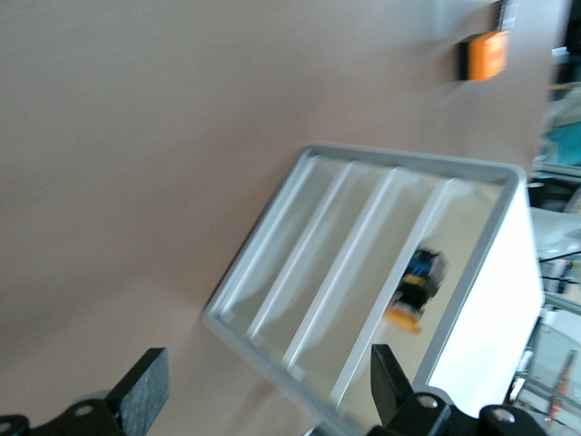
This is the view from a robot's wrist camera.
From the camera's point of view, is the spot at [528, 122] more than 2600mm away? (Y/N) N
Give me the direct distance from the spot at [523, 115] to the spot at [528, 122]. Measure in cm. 6.5cm
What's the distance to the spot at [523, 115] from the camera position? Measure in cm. 105.7cm
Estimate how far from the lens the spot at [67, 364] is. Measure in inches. 14.6in
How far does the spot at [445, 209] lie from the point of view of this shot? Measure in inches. 14.2in
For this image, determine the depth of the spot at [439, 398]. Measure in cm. 10.6cm
